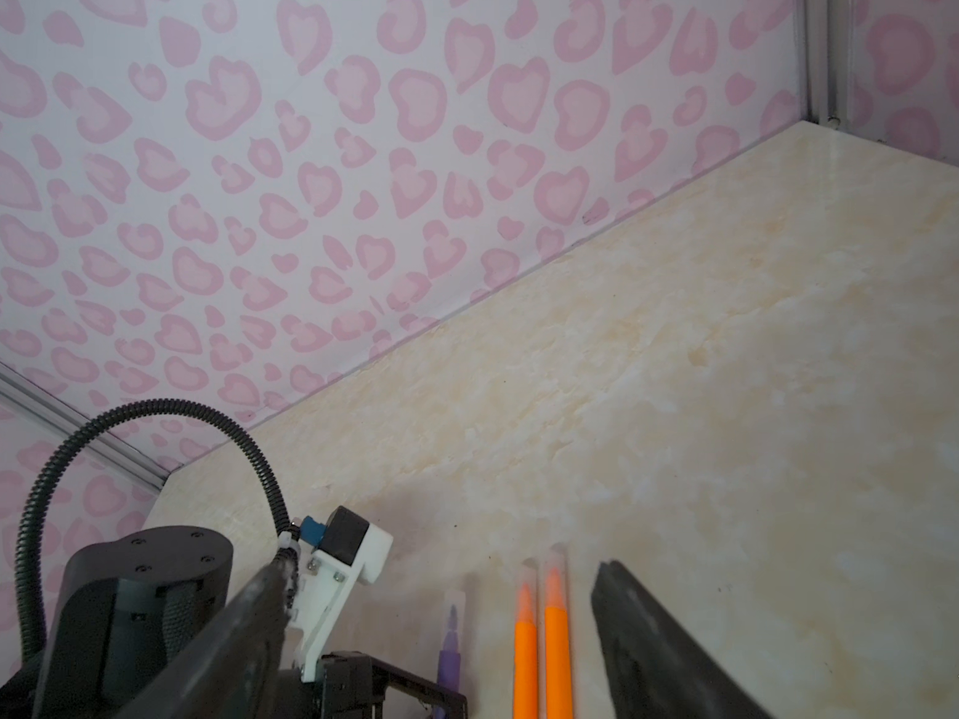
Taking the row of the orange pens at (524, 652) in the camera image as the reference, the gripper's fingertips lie above it.
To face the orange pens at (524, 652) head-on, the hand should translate 6.0cm right and 20.3cm down.
